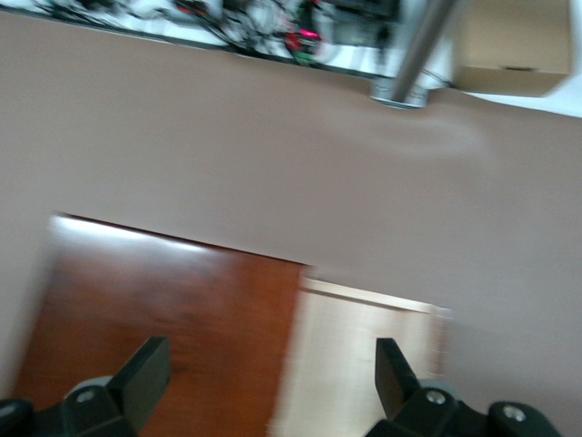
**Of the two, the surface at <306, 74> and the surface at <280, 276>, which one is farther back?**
surface at <306, 74>

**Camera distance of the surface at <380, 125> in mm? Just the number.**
579

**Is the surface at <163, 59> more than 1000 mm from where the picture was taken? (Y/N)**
N

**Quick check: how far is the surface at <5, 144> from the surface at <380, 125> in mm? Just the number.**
640

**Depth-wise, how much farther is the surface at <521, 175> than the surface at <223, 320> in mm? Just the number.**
228

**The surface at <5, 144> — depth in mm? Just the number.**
600

